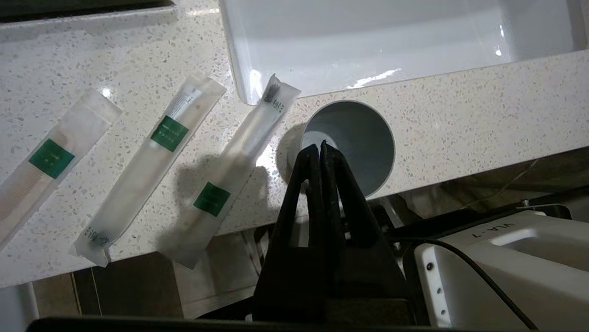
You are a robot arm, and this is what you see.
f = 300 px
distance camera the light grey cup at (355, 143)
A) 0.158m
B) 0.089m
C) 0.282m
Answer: C
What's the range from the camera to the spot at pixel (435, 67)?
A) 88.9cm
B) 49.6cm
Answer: B
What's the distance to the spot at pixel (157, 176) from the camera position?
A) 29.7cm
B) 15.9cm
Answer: A
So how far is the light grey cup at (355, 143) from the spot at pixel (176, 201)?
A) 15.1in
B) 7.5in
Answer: B
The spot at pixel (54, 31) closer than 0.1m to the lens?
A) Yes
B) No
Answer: B
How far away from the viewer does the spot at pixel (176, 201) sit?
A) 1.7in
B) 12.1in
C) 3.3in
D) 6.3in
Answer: B
